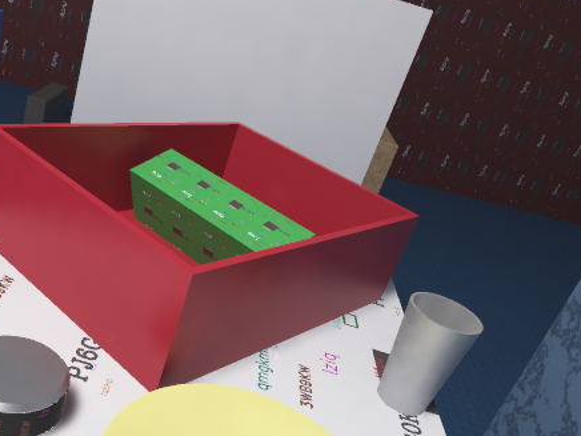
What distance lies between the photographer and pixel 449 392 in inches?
91.71

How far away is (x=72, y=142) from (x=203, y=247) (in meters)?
0.189

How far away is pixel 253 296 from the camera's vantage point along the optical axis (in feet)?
1.883

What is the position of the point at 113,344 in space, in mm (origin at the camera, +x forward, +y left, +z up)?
(544, 153, -110)

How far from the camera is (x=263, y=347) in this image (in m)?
0.641

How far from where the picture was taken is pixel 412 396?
0.619m

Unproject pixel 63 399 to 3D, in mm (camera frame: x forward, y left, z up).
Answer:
(443, 163, -131)

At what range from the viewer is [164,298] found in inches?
19.71

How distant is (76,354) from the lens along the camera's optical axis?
53.4cm

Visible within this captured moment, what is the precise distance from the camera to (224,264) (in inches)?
20.22

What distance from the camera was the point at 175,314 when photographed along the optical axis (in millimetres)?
496

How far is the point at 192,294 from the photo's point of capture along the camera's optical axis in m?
0.493

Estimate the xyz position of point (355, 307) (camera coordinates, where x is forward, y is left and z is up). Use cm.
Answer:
(79.0, -7.5, -10.8)
